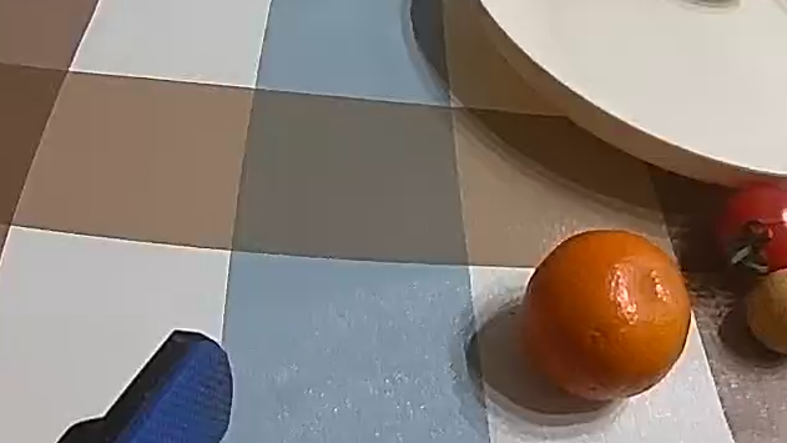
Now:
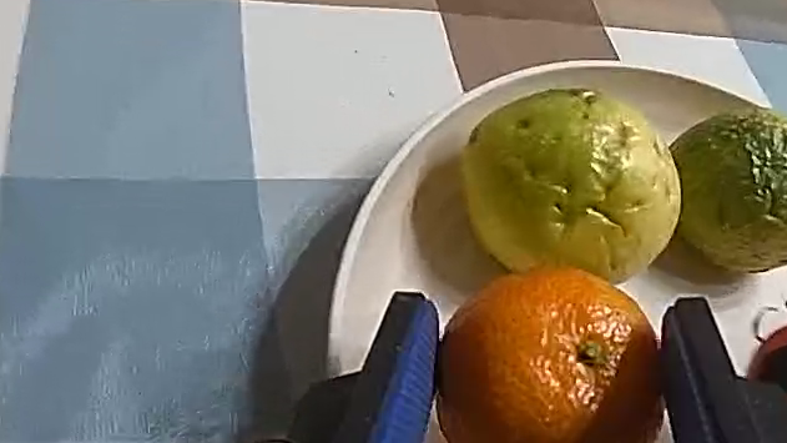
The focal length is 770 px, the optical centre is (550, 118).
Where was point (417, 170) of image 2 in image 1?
out of view
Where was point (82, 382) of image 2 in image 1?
out of view
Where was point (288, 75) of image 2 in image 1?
out of view
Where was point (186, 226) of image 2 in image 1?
out of view
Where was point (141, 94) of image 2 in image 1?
out of view
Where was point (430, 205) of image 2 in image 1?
out of view
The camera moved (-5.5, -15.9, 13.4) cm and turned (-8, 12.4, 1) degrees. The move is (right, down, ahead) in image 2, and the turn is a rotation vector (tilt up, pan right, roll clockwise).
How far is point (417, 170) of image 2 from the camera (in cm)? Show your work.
Match in image 1: out of view, so can't triangulate
Depth by eye ≈ 18.0 cm
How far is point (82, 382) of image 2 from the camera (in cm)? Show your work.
Match in image 1: out of view, so can't triangulate
Depth by eye ≈ 13.4 cm
